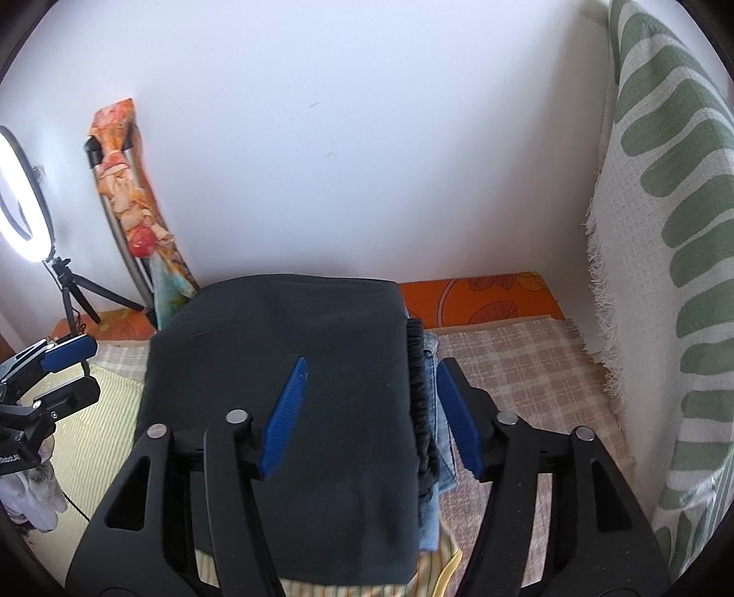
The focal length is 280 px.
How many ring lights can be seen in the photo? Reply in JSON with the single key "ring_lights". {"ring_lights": 1}
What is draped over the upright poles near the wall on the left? A colourful patterned cloth
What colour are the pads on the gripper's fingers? The pads on the gripper's fingers are blue.
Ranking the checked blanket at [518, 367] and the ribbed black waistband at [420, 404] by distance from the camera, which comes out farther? The checked blanket
